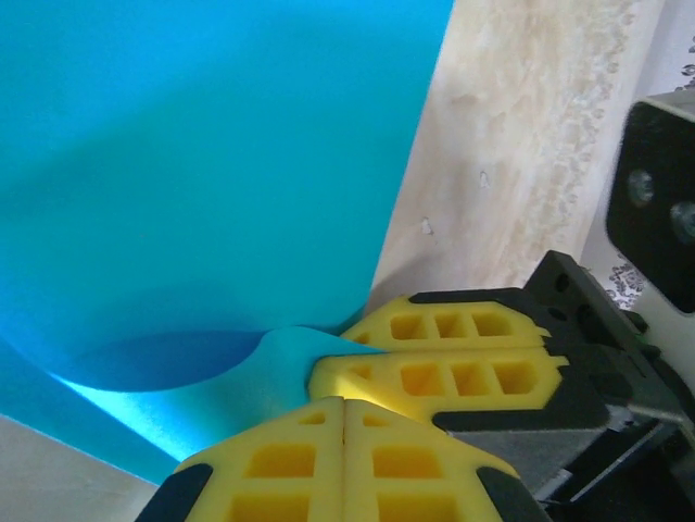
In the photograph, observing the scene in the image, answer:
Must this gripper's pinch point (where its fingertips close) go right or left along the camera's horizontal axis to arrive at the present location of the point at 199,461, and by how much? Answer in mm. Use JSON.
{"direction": "left", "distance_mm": 23}

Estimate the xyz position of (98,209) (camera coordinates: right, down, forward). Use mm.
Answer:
(-37, -8, 64)

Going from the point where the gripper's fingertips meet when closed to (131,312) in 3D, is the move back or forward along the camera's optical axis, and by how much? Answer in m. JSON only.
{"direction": "back", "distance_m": 0.021}

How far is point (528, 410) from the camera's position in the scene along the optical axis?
97 mm

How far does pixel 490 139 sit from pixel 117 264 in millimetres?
161

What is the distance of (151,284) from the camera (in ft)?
0.24

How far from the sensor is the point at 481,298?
0.430 feet

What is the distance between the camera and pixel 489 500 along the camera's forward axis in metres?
0.06

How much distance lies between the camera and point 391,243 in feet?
0.46

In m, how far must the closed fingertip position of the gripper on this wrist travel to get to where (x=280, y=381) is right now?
0.02

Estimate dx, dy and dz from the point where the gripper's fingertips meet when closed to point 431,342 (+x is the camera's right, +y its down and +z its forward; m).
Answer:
(0.024, -0.013, 0.024)

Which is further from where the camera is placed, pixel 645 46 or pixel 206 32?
pixel 645 46

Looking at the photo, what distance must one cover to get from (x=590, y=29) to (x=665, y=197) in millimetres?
217

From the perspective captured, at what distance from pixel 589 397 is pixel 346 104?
8.9 centimetres

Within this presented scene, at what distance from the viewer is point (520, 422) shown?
0.309 ft

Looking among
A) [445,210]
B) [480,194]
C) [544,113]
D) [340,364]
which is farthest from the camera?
[544,113]

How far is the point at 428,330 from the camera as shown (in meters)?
0.12

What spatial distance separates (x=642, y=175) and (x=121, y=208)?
119 millimetres

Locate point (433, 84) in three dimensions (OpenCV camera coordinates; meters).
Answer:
(0.029, -0.056, 0.132)

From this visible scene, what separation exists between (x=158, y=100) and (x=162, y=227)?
0.02 metres

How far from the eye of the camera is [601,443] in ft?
0.35

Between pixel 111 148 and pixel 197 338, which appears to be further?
pixel 197 338

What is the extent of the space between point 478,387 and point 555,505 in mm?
49

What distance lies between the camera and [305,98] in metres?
0.09

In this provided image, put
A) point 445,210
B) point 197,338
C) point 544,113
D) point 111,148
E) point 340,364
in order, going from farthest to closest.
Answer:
1. point 544,113
2. point 445,210
3. point 340,364
4. point 197,338
5. point 111,148

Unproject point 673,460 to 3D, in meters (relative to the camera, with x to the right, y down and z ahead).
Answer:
(0.083, 0.049, 0.105)

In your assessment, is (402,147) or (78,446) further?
(402,147)
